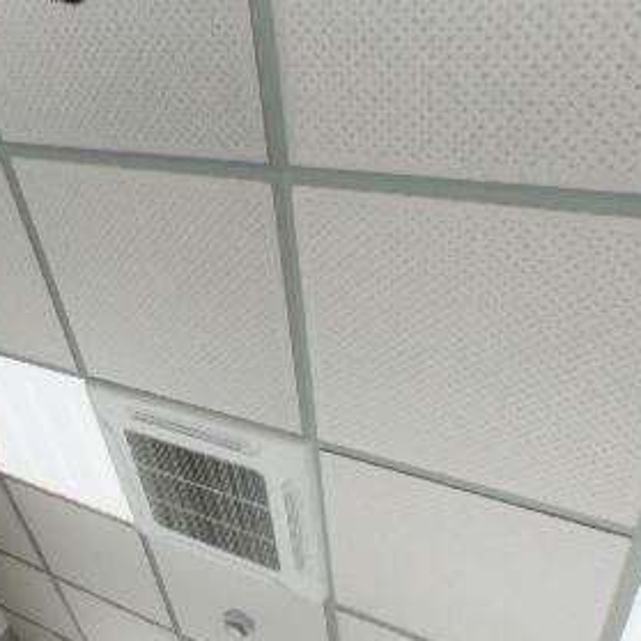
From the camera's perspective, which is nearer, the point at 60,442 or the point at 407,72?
the point at 407,72

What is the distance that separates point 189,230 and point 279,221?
0.30 metres

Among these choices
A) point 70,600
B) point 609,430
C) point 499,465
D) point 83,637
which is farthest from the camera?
point 83,637

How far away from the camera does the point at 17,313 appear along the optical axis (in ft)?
9.21

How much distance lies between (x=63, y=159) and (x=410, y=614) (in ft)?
7.01

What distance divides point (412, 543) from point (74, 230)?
5.23 feet

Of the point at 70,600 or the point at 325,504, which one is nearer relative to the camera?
the point at 325,504

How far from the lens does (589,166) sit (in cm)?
164

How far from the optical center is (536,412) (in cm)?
208

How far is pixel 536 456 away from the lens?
2167mm

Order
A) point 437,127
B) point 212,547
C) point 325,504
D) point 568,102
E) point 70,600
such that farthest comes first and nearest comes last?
1. point 70,600
2. point 212,547
3. point 325,504
4. point 437,127
5. point 568,102

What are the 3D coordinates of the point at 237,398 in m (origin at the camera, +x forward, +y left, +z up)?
(2.55, 0.30, -0.28)

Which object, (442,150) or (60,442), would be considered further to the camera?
(60,442)

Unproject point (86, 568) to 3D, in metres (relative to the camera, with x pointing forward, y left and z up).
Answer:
(4.11, 1.40, -1.48)

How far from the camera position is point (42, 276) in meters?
2.59

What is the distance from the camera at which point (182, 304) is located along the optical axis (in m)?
2.38

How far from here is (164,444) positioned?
9.28ft

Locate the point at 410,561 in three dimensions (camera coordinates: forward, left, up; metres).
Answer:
(2.72, -0.30, -0.88)

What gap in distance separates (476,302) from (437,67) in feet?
1.93

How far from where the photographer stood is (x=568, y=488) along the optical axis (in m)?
2.19

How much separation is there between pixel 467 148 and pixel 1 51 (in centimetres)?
133

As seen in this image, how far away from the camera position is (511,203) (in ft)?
5.79

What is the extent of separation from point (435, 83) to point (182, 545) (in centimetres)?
241
